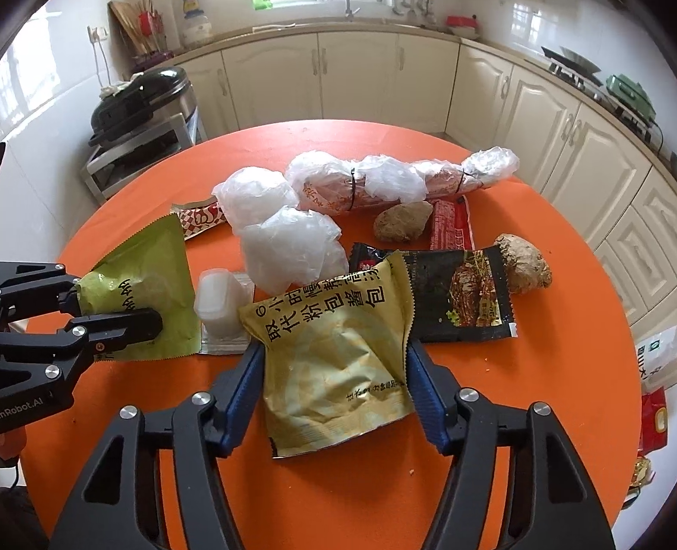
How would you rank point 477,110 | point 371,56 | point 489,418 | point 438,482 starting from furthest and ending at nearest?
point 477,110, point 371,56, point 438,482, point 489,418

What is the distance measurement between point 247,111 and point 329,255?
1211 mm

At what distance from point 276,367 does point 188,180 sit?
198mm

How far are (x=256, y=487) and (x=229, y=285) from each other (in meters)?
0.095

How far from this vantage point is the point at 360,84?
1061 mm

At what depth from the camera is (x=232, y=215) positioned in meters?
0.120

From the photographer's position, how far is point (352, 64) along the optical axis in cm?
95.8

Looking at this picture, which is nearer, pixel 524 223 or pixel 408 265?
pixel 408 265

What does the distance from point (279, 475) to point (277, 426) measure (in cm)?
2.5

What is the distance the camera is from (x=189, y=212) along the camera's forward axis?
6.55 inches

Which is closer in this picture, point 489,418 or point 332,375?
point 489,418

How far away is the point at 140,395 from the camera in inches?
4.09

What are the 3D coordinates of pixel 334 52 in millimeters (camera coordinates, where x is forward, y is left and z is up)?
(882, 8, 997)

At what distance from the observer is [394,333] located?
4.13 inches

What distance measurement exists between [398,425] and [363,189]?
0.119 meters

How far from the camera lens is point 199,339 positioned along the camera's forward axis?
0.123m

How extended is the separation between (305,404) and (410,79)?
1.530 meters

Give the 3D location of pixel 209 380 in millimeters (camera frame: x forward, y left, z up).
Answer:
(112, 63, -52)

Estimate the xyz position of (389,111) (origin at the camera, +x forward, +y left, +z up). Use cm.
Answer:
(123.8, -28.3, 89.1)

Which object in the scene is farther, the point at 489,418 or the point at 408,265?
the point at 408,265

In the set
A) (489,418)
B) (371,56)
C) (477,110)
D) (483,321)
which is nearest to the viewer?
(489,418)

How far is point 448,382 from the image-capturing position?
80 mm

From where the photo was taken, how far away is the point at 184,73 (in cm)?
47.4
